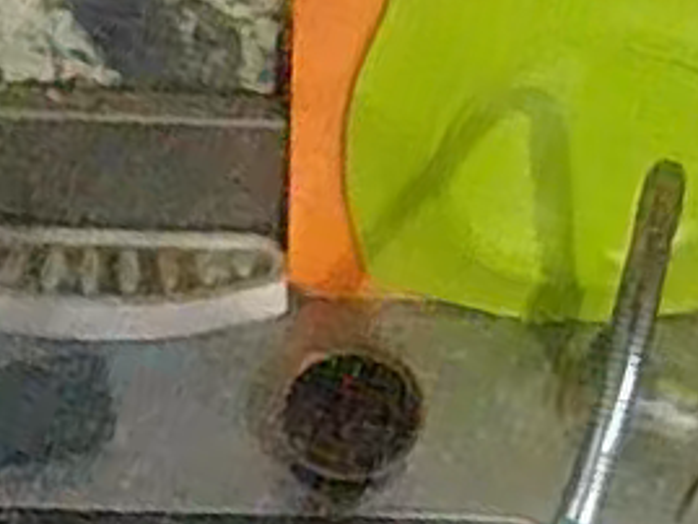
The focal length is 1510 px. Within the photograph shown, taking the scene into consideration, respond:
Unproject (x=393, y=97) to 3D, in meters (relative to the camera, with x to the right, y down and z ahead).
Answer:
(0.022, -0.083, 0.756)

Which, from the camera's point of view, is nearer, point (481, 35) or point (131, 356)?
point (481, 35)

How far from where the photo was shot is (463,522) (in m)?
0.784

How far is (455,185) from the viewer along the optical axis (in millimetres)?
787

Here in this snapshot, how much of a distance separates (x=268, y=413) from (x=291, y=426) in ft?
0.048

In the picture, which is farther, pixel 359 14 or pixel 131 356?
pixel 131 356

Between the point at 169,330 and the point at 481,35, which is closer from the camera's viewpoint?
the point at 481,35

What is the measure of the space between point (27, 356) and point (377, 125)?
9.28 inches

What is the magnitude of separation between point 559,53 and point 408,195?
4.41 inches

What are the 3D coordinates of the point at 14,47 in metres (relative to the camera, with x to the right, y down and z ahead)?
(-0.175, -0.112, 0.790)

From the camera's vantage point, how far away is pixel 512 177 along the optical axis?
781 mm

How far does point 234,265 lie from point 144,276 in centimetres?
5.1

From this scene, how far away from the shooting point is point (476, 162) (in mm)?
778

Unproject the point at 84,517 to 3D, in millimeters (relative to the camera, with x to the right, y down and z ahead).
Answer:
(-137, 132, 794)

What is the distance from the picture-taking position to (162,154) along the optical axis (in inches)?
33.30

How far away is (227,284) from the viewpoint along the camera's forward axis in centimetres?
84.6

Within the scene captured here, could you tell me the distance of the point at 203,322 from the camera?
2.746 ft

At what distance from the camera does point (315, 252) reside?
0.839 m

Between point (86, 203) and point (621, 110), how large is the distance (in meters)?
0.308

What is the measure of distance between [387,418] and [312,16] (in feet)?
0.722

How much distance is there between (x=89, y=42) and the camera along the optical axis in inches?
30.92
